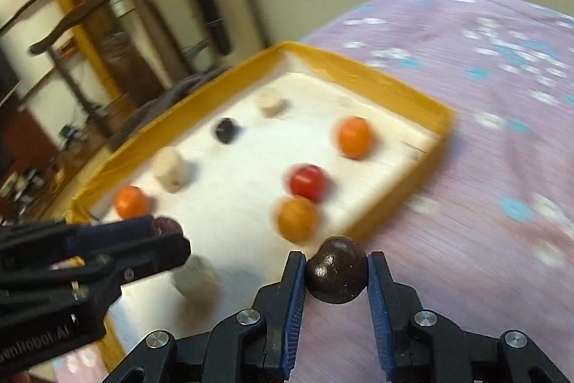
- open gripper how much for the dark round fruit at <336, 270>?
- Approximately 2.4cm
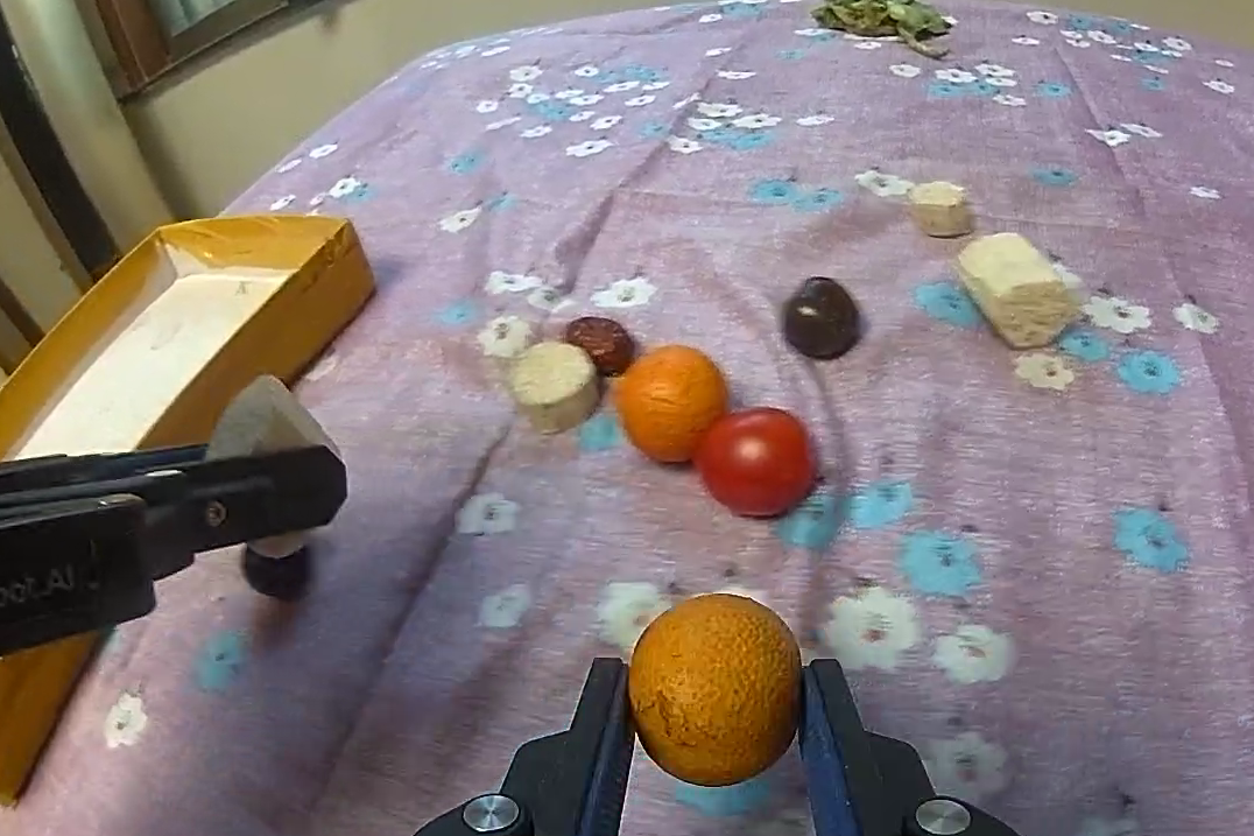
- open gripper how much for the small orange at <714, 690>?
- Approximately 2.7cm
